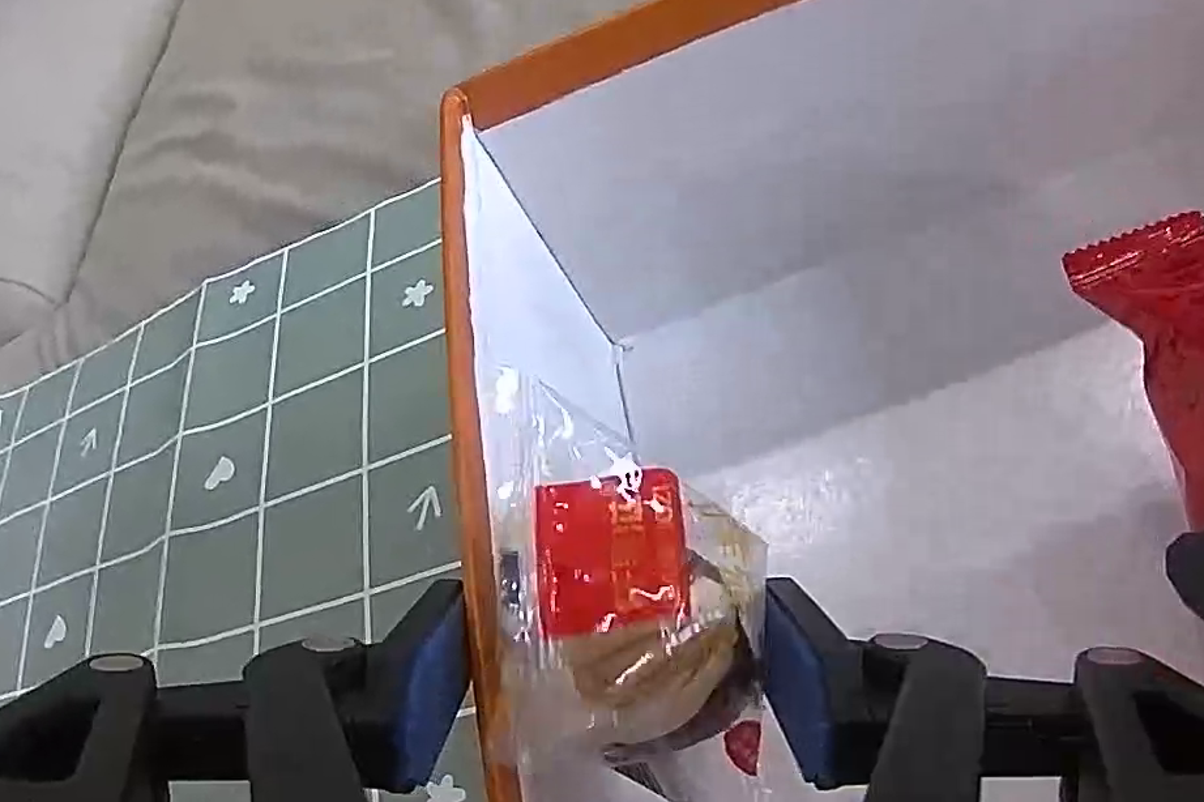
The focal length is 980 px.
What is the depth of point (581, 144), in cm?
25.1
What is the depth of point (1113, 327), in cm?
25.1
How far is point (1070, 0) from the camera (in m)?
0.235
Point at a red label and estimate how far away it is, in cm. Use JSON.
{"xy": [611, 545], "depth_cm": 13.1}
